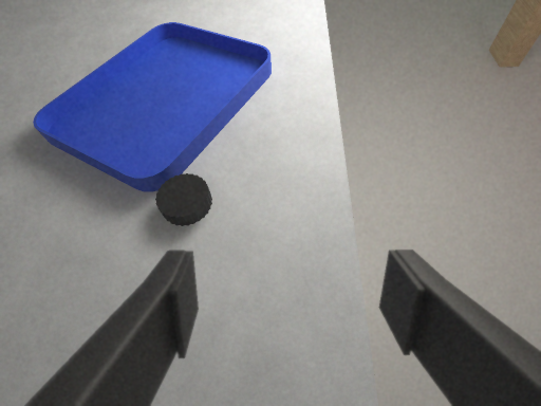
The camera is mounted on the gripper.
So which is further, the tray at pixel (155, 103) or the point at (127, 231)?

tray at pixel (155, 103)

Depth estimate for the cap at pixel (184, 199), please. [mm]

326

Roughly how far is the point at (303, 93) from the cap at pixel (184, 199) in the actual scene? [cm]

23.3

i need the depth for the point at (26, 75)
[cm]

50.5

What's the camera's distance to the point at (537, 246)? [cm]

99.3

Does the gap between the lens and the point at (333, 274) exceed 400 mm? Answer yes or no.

no

